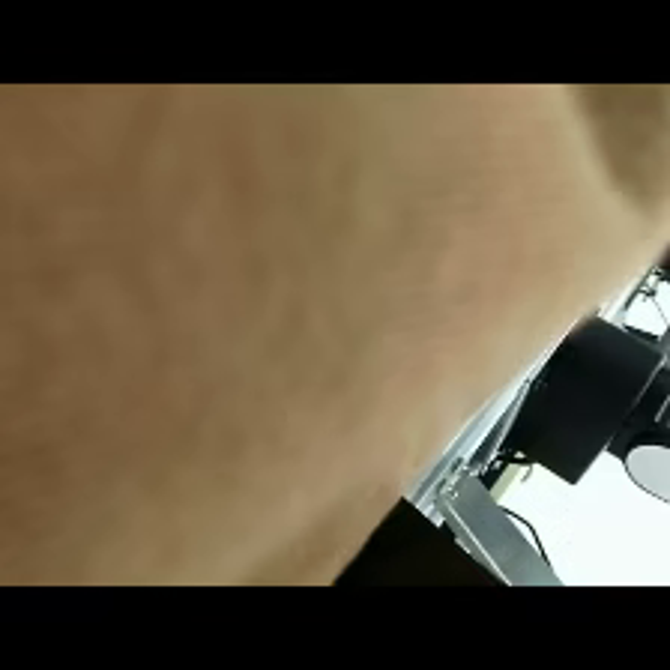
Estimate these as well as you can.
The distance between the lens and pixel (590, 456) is 563 millimeters.
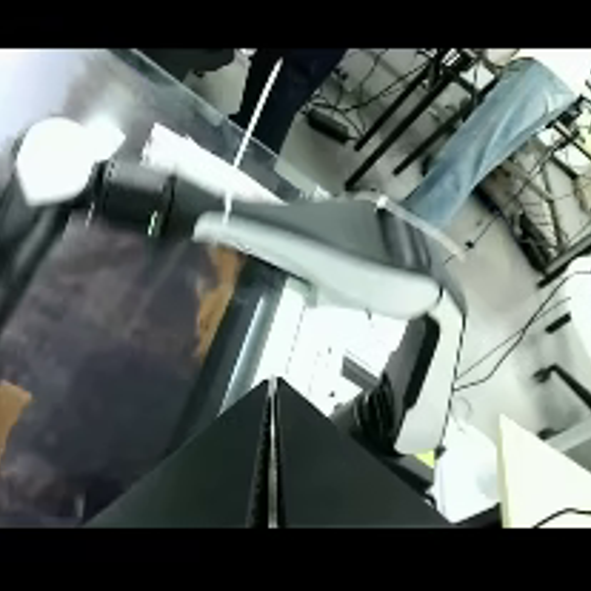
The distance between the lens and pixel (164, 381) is 768 millimeters.
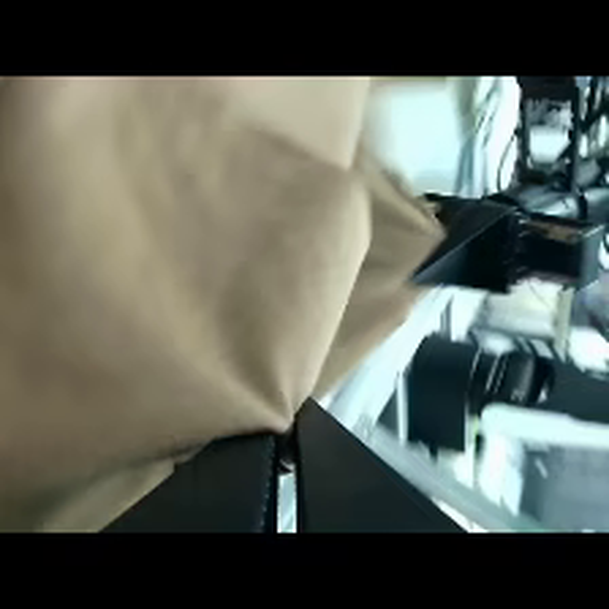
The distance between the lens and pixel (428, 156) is 719 millimeters.
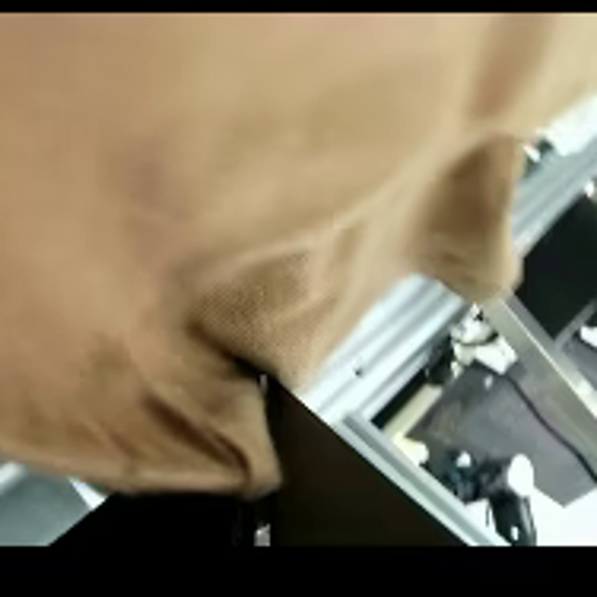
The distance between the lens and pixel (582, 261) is 628 millimeters.
